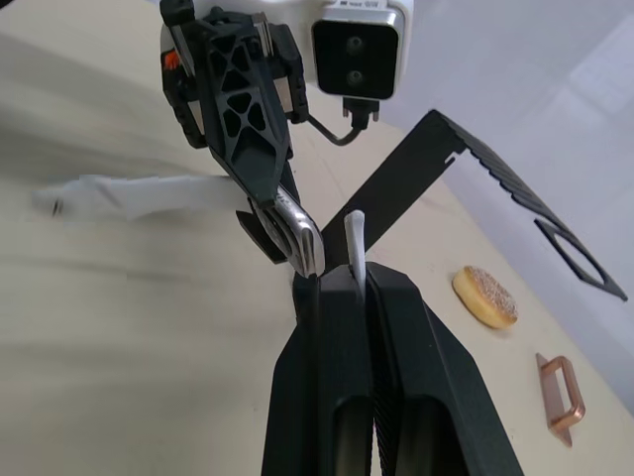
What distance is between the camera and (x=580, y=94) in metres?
0.80

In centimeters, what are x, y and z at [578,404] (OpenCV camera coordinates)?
(27.7, 17.6, 40.0)

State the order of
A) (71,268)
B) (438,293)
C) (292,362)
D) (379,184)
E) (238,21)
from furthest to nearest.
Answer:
1. (438,293)
2. (379,184)
3. (71,268)
4. (238,21)
5. (292,362)

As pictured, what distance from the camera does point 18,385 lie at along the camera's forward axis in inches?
6.26

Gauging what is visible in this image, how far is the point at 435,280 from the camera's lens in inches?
18.98

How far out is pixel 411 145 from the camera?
26.2cm

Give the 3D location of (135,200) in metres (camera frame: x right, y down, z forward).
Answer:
(-0.065, -0.013, 0.139)

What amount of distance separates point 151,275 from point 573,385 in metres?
0.46

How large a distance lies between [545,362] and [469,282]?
14.8cm

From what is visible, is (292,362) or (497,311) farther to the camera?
(497,311)

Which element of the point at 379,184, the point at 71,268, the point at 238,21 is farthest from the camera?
the point at 379,184

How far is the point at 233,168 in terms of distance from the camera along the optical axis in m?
0.12

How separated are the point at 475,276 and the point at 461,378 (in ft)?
1.52

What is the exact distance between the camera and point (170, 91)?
15.8cm

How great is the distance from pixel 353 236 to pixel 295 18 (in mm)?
127

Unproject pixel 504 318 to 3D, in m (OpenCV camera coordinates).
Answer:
(0.230, 0.100, 0.466)

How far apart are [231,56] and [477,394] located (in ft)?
0.42

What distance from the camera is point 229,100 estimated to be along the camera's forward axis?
133 mm

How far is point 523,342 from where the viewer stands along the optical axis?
0.51 metres

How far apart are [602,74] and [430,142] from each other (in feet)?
2.53

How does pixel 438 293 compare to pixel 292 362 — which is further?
pixel 438 293

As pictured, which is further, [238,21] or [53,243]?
[53,243]

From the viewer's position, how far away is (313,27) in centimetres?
17.2
